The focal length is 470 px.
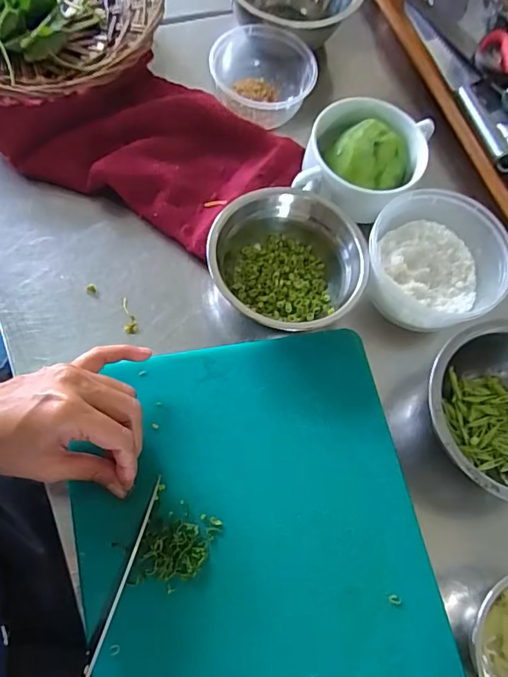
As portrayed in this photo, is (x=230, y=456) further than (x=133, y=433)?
Yes

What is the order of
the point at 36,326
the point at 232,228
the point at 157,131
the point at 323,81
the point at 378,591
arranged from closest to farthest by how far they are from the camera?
the point at 378,591 → the point at 36,326 → the point at 232,228 → the point at 157,131 → the point at 323,81

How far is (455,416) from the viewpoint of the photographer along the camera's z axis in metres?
0.39

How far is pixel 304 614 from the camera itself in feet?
0.97

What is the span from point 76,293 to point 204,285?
0.354ft

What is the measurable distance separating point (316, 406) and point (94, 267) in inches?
8.79

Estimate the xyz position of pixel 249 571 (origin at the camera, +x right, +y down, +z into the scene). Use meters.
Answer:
(-0.003, 0.167, 0.307)

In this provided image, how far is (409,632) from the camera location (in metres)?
0.30

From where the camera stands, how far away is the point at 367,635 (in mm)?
296

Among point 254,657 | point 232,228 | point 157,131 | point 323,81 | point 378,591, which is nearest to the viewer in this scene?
point 254,657

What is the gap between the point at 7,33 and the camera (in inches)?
19.04

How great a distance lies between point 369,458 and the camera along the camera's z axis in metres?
0.35

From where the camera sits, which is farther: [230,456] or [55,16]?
[55,16]

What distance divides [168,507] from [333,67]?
1.837 ft

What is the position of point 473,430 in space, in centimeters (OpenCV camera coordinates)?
(17.9, 8.0, 38.5)

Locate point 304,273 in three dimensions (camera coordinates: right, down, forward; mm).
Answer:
(42, -49, 427)

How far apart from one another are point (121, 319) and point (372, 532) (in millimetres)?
261

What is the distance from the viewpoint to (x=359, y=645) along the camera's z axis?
0.29 metres

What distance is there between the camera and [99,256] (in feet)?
1.38

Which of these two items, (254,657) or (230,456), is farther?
(230,456)

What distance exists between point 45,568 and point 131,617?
0.340 ft

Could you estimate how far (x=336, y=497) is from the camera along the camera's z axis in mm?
338

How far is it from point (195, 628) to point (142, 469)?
117 millimetres
